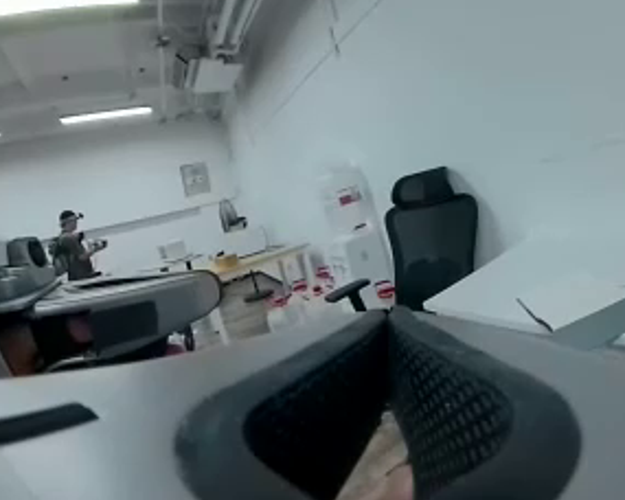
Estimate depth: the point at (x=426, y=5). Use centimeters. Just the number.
113.3
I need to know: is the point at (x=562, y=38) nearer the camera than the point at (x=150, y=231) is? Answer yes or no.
Yes.
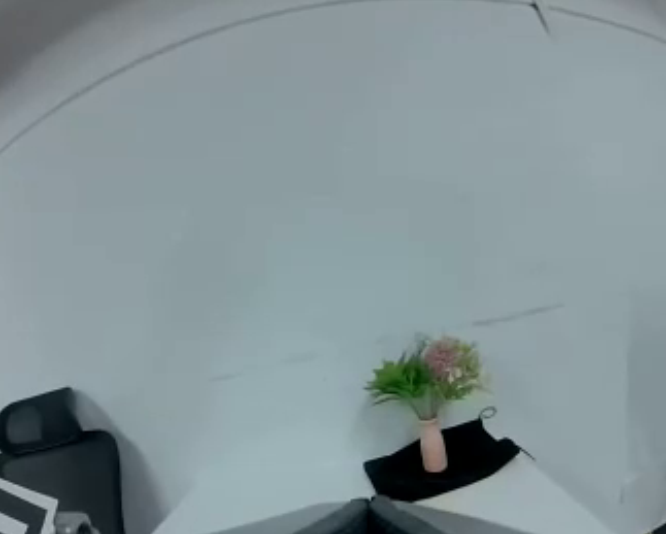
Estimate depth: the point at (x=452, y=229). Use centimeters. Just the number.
76.3
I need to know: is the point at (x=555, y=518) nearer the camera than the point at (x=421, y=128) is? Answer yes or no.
Yes.
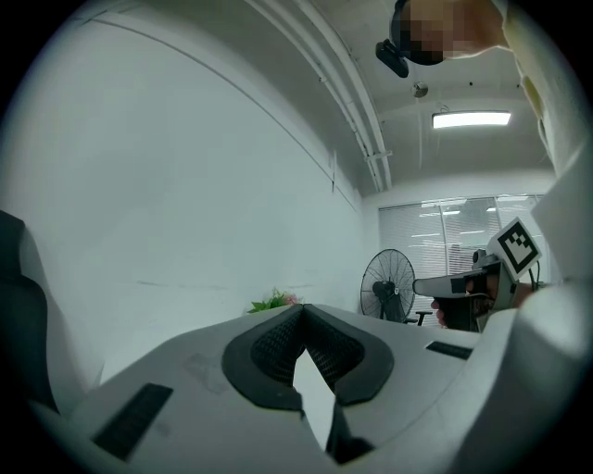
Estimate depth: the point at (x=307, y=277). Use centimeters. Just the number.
95.5
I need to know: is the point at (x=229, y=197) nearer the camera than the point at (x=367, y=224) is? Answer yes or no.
Yes.
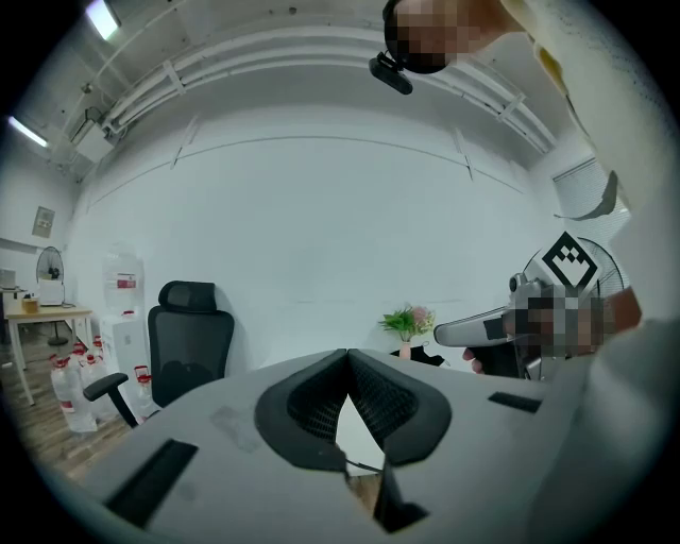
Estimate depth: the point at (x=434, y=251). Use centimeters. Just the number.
86.8
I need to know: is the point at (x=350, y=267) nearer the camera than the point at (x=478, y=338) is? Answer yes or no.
No.
